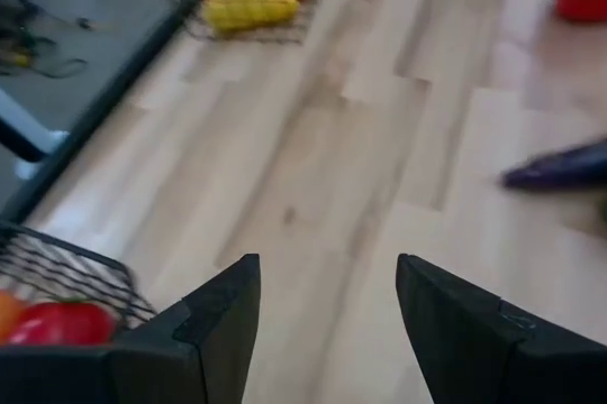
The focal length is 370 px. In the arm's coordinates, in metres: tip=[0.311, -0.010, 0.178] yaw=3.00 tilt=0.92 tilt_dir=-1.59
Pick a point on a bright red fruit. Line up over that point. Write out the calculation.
Bright red fruit: pixel (57, 323)
Spot straight below the gripper: (350, 366)
Offset right in the image ~ -0.199 m
Offset up in the image ~ 0.022 m
Image right, in the arm's axes = (cos(yaw), sin(yaw)) = (cos(3.00), sin(3.00)) = (-0.990, 0.141)
Image up, in the arm's axes = (-sin(yaw), cos(yaw)) = (-0.141, -0.990)
Move = offset right * image right + offset up * image up = -0.199 * (-0.990, 0.141) + 0.022 * (-0.141, -0.990) = (0.194, -0.050) m
Target = tip + move = (0.311, -0.010) + (0.194, -0.050) = (0.505, -0.060) m
Distance to move = sqrt(0.194**2 + (-0.050)**2) = 0.200 m
Lined up to begin with (within 0.02 m)? 0.200 >= 0.02, so no
